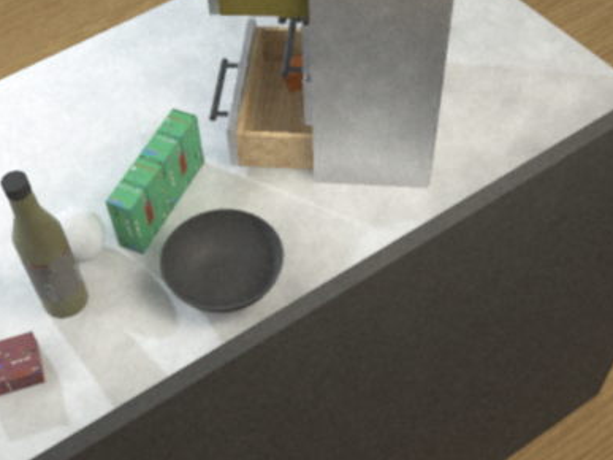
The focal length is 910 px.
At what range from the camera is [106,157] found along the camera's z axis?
130.7 cm

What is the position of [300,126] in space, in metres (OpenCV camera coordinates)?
(-0.009, -0.148, 1.317)

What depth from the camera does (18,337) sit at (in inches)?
42.97

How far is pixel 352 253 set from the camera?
3.905ft

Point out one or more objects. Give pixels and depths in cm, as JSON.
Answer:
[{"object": "box", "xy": [11, 365], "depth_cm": 106.7}, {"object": "bowl", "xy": [222, 260], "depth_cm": 118.3}, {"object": "ball", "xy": [83, 232], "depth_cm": 114.2}]

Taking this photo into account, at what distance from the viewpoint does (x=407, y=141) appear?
1.19 m

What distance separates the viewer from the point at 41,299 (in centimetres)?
111.2

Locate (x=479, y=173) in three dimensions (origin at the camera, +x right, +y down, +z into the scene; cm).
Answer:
(23.7, -7.7, 126.8)

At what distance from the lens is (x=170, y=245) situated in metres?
1.15

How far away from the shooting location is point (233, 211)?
117.5 cm

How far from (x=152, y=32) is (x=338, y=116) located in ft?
1.50

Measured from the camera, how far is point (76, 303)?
1.13 meters

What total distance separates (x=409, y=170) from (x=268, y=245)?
0.22 m
